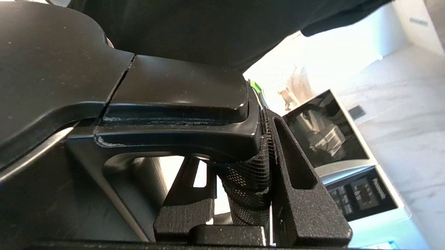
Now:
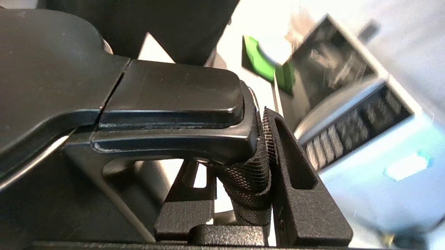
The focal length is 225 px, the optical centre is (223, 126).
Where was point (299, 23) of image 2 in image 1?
[296, 85]
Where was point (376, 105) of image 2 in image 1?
[363, 184]
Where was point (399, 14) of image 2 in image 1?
[383, 106]
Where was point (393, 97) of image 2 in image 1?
[379, 182]
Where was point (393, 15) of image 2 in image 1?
[377, 105]
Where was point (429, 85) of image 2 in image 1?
[398, 175]
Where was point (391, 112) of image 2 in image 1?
[376, 195]
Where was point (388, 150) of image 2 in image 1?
[365, 229]
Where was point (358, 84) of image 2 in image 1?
[349, 160]
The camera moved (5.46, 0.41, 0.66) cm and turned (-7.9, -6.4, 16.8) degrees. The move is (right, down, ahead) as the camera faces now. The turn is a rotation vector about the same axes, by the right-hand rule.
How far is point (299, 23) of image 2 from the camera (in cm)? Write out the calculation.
Match in image 1: (296, 85)
Lens distortion: small
Without the rotation = (296, 85) rotated by (7.9, 6.4, -16.8) degrees = (307, 25)
Shift in x = 307 - 299 = 8 px, too small to triangulate
Estimated depth ≈ 136.7 cm
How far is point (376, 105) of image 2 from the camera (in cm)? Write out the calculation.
Match in image 1: (363, 184)
Lens distortion: small
Without the rotation = (363, 184) rotated by (7.9, 6.4, -16.8) degrees = (405, 106)
Shift in x = 405 - 376 = 29 px
Pixels from centre = 405 - 223 = 182 px
Depth = (focal length × move right - pixels from centre × move ahead) / shift = (225 × 5.46 - 182 × 0.66) / 29 = (1228.5 - 120.12) / 29 = 1108.38 / 29 = 38.2 cm
